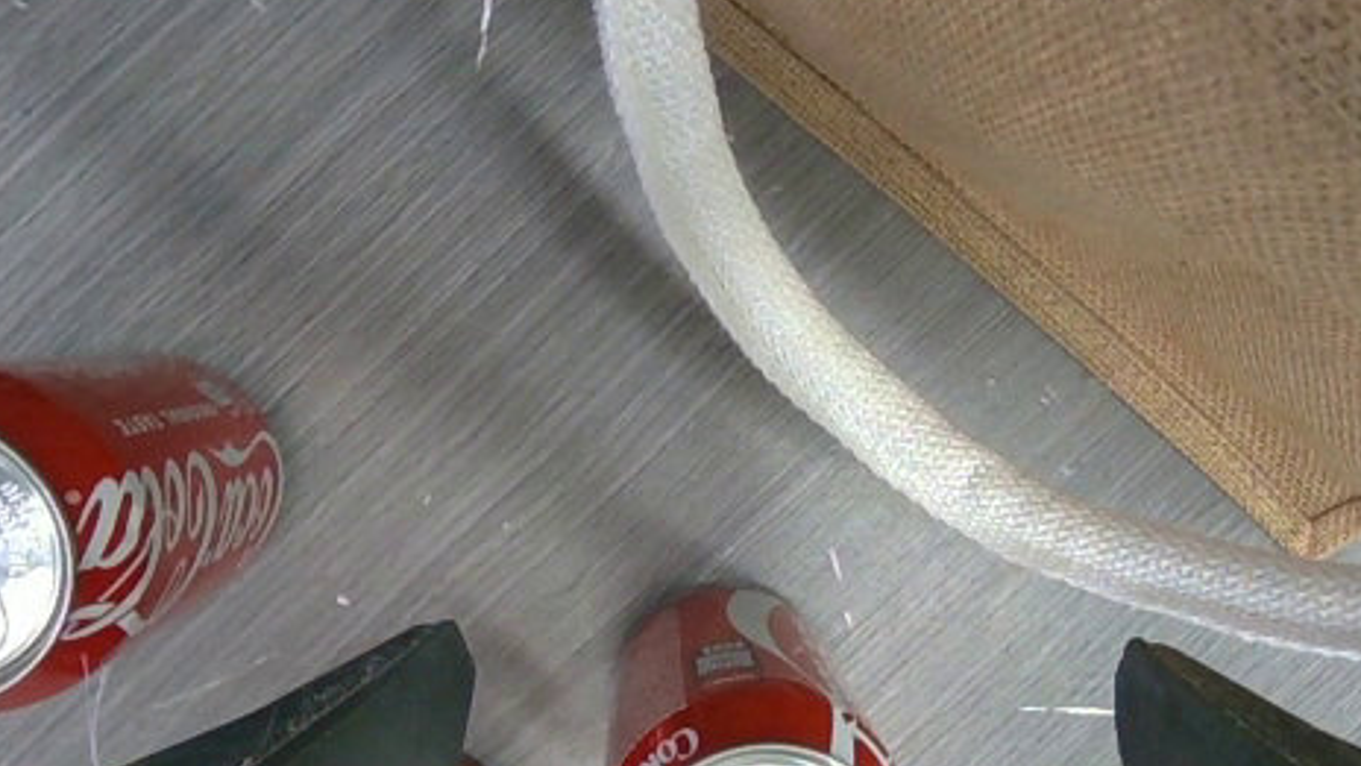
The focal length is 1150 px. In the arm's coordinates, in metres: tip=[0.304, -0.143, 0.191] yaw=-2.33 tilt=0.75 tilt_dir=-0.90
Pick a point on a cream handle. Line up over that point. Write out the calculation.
Cream handle: pixel (752, 315)
Where the gripper would land: (714, 495)
Offset right in the image ≈ -0.002 m
Offset up in the image ≈ 0.045 m
Image right, in the arm's axes = (cos(yaw), sin(yaw)) = (cos(-2.33), sin(-2.33)) = (-0.688, -0.725)
Image up, in the arm's axes = (-sin(yaw), cos(yaw)) = (0.725, -0.688)
Move = offset right × image right + offset up × image up = -0.002 × (-0.688, -0.725) + 0.045 × (0.725, -0.688) = (0.034, -0.030) m
Target = tip + move = (0.304, -0.143) + (0.034, -0.030) = (0.338, -0.173) m
Length of the move = √(0.034² + (-0.030)²) = 0.045 m
Lined up before moving (within 0.02 m)? 0.045 ≥ 0.02, so no
